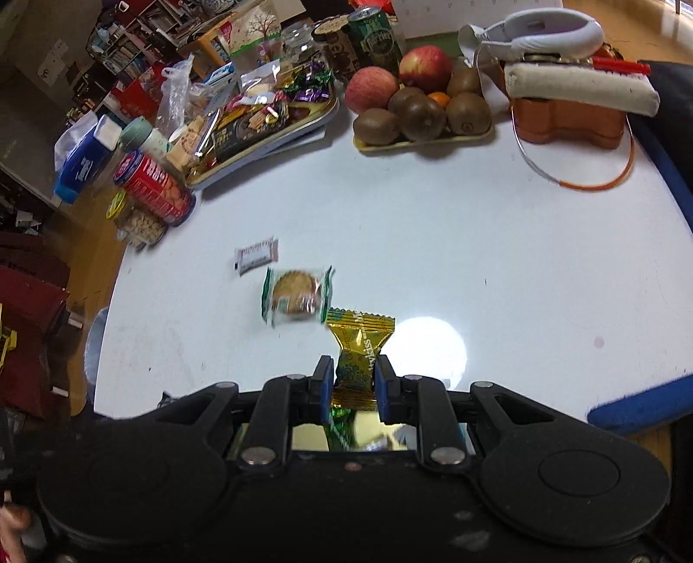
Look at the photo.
Taking depth into account, the spot at pixel (x=250, y=94) and the gold candy at (x=357, y=351) are 50.5 centimetres apart.
The segment joining the spot at pixel (x=595, y=111) and the spot at pixel (x=541, y=343) has a length of 26.7 centimetres.
The spot at pixel (x=541, y=343) sits 24.4 centimetres from the camera.
The vector from the spot at pixel (x=397, y=152) to the spot at pixel (x=547, y=193) has a length of 19.7 centimetres.
Measured from the camera, the spot at pixel (x=235, y=297) is 40.1 centimetres away.
Along the camera's viewing axis, the gold candy at (x=357, y=351) is 13.5 centimetres out.
The spot at pixel (x=235, y=297) lies at a distance from the spot at pixel (x=613, y=408) of about 43.5 centimetres.
